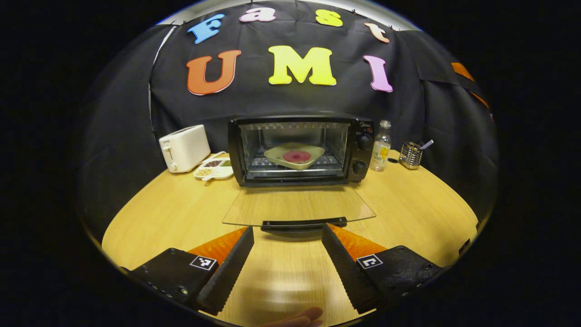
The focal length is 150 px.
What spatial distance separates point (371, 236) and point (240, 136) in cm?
38.1

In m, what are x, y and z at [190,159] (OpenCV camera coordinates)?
(-0.385, -0.031, 0.480)

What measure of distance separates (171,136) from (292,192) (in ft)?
1.584

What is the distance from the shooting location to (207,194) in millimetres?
367

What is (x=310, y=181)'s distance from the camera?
0.382m

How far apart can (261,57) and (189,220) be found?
83.5 cm

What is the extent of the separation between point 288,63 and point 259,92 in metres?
0.237

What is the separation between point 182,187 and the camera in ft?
1.287

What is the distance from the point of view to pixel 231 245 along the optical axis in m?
0.097

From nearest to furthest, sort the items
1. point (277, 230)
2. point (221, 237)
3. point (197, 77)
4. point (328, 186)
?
point (221, 237) → point (277, 230) → point (328, 186) → point (197, 77)

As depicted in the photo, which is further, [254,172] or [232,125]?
[254,172]

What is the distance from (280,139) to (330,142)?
0.217 meters

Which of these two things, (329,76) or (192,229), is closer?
(192,229)

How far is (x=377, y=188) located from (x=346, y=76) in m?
0.659

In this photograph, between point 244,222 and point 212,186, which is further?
point 212,186

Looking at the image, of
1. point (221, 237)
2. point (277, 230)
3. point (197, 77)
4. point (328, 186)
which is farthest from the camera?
point (197, 77)

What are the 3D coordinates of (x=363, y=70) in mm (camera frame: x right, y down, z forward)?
(424, -609, 562)

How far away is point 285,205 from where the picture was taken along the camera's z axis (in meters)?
0.330

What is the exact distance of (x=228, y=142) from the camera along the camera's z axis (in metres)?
0.329

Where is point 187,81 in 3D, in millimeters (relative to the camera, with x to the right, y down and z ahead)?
(-572, -540, 532)

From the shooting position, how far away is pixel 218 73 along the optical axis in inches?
21.75

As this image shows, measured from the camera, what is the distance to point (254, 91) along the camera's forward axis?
2.053 feet

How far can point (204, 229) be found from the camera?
24.7cm
